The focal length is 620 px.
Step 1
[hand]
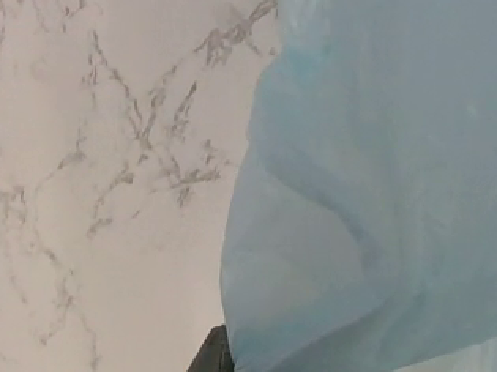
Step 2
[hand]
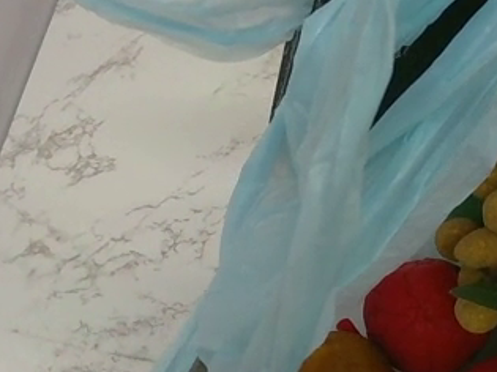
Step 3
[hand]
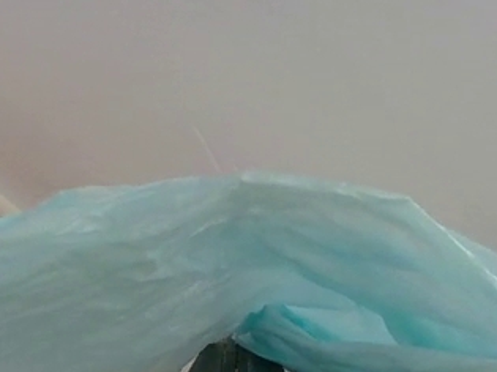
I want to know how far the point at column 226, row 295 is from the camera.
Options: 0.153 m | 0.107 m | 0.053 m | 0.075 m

0.107 m

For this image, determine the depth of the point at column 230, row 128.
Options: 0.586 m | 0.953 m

0.586 m

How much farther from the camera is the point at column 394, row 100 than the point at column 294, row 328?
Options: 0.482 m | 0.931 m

0.482 m

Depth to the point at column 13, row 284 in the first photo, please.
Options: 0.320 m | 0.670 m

0.320 m

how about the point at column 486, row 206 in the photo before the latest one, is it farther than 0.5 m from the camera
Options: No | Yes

No

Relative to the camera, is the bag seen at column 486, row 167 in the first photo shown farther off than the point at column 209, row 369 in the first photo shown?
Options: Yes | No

Yes

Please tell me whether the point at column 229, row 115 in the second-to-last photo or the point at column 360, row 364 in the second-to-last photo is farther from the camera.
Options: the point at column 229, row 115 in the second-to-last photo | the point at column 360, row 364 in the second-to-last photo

the point at column 229, row 115 in the second-to-last photo

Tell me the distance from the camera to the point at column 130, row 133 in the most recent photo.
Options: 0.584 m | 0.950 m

0.584 m

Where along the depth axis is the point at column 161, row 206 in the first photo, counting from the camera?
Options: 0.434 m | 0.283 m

0.283 m

